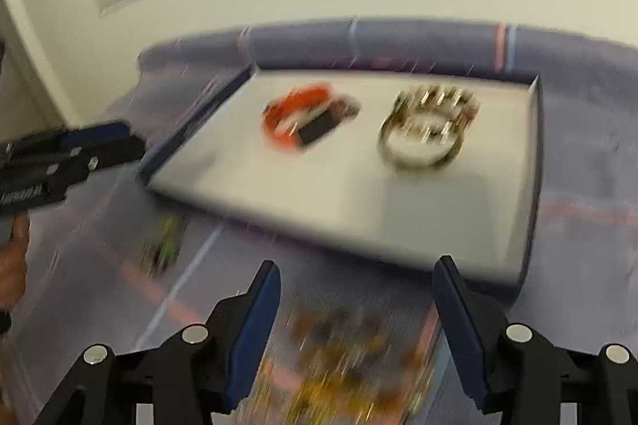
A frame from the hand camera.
Ignore everything else; how wide is the orange-strapped watch?
64 mm.
